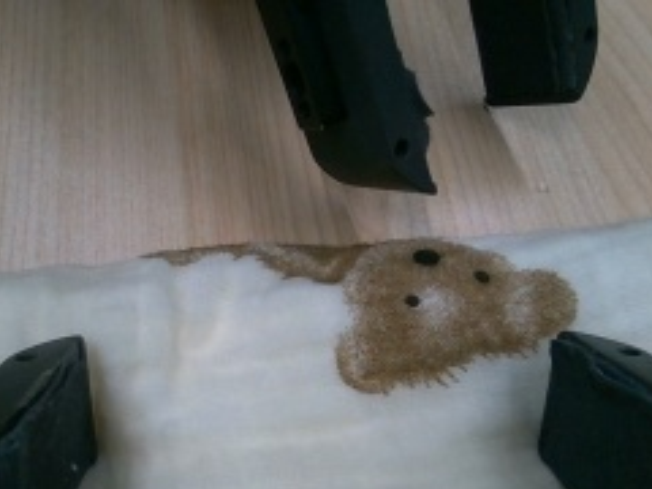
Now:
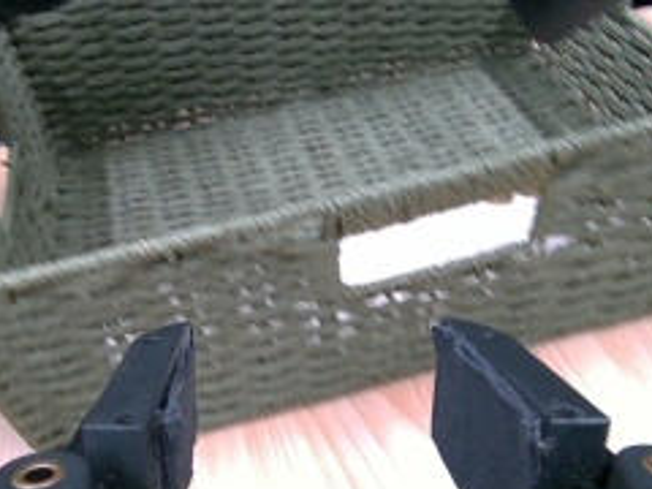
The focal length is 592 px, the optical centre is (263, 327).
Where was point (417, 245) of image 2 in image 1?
out of view
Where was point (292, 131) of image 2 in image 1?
out of view
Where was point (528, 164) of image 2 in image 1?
out of view
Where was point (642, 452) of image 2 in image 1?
on the gripper
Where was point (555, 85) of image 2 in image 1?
out of view
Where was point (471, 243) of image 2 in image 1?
out of view
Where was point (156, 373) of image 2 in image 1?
on the gripper
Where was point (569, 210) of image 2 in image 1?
out of view
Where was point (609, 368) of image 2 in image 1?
out of view
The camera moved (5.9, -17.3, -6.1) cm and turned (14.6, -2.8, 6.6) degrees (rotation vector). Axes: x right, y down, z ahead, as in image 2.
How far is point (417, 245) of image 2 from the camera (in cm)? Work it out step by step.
Match in image 1: out of view, so can't triangulate
Depth ~ 33.7 cm
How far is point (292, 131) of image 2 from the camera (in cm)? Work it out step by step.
Match in image 1: out of view, so can't triangulate
Depth ~ 43.4 cm
